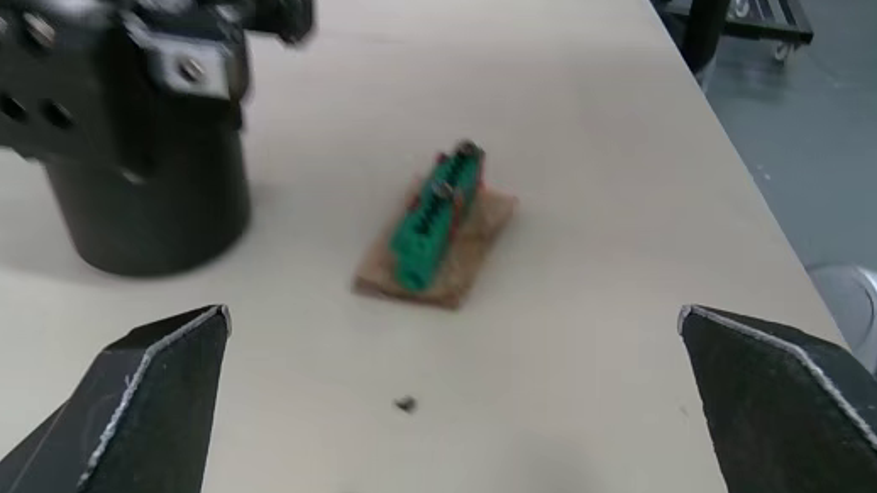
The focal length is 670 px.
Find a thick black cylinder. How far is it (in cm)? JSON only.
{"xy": [161, 221], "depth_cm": 15.3}
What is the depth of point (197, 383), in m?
0.087
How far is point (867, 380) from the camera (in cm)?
7.0
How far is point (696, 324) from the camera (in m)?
0.094
